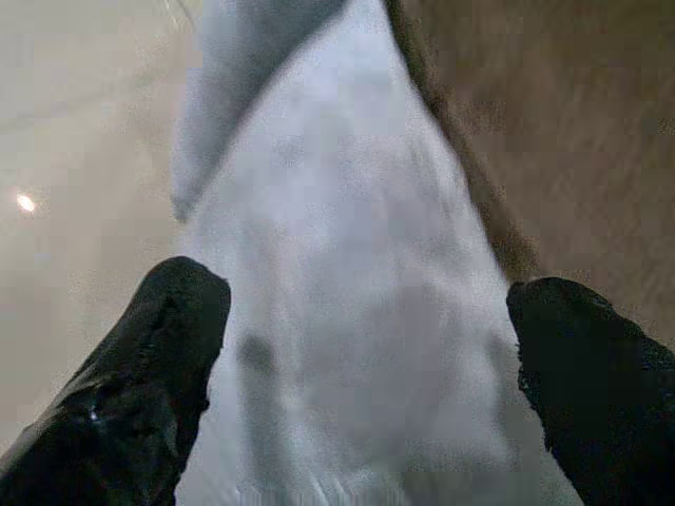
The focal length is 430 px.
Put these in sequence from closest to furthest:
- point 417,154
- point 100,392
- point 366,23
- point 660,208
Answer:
point 100,392 → point 660,208 → point 417,154 → point 366,23

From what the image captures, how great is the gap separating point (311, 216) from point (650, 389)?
110 millimetres

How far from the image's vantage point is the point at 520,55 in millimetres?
166

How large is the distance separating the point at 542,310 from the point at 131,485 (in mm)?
81

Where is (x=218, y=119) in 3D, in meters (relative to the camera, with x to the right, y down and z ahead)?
(-0.117, -0.124, 0.408)

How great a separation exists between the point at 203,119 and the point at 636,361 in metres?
0.416

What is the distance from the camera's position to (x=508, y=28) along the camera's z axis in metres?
0.170

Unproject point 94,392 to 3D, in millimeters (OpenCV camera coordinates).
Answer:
(-36, 21, 62)

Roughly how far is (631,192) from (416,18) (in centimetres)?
12.5

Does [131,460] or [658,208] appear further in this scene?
[658,208]

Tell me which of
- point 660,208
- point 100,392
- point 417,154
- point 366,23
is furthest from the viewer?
point 366,23

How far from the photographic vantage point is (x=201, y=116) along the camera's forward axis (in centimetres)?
41.2

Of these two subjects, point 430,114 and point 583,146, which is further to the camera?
point 430,114

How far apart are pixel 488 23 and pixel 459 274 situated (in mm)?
108

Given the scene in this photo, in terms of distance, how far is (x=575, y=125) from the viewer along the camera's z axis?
152 mm

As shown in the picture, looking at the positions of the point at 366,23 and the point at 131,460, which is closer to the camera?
the point at 131,460

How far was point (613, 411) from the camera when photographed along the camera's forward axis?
0.071 m

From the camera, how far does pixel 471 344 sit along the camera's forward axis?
0.429ft

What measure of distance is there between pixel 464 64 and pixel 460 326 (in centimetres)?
11.6

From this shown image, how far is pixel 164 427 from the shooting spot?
6.7 cm

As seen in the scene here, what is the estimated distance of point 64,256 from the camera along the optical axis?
53.0cm

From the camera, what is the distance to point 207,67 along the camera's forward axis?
14.39 inches

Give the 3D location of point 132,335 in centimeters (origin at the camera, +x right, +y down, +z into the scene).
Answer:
(-3.4, 1.4, 7.0)
